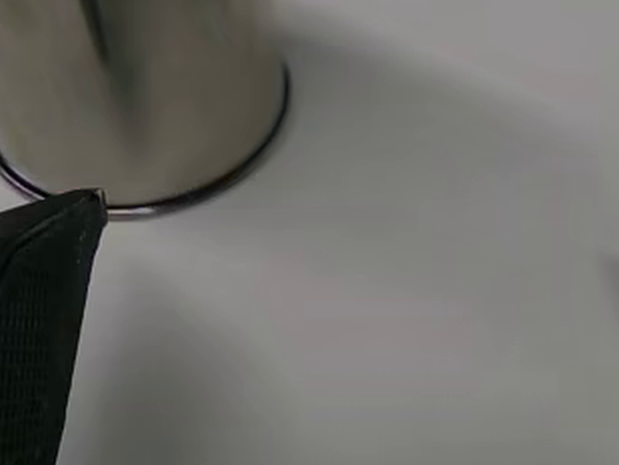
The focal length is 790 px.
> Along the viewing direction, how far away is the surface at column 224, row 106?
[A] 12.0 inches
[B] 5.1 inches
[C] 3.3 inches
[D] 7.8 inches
B
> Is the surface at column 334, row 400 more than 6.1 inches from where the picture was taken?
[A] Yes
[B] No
B
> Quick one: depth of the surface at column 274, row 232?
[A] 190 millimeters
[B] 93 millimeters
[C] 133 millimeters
C
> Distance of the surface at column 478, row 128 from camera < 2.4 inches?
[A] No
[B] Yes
A
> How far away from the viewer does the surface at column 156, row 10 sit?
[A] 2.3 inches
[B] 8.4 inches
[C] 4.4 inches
C
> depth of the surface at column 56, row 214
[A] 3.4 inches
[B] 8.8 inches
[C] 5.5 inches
A
